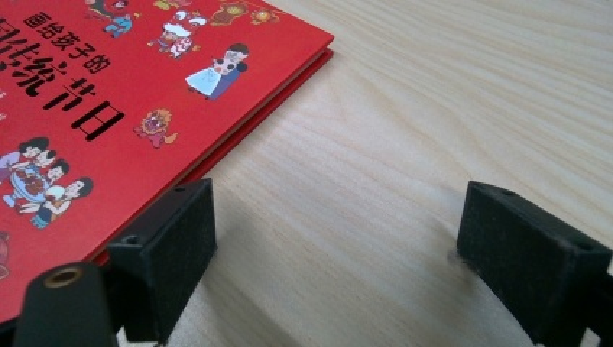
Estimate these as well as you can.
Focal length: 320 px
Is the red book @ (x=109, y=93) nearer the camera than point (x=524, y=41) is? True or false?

True

